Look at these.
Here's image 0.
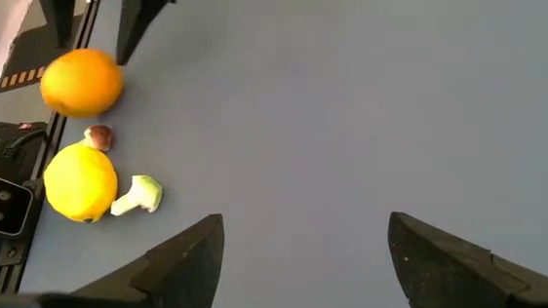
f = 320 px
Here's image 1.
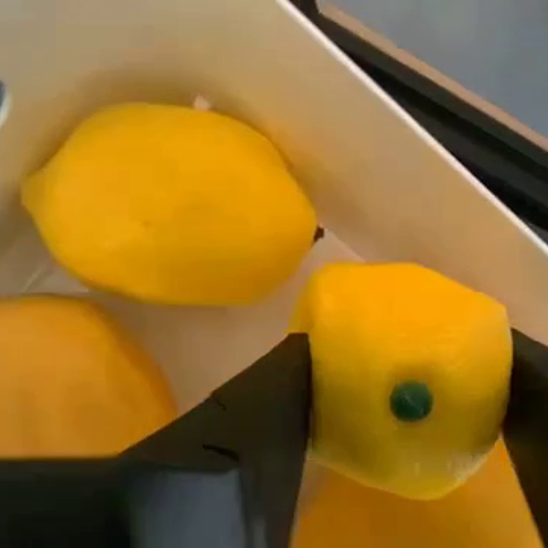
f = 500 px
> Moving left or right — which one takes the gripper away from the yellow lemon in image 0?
right
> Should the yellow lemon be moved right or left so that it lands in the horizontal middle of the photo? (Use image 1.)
left
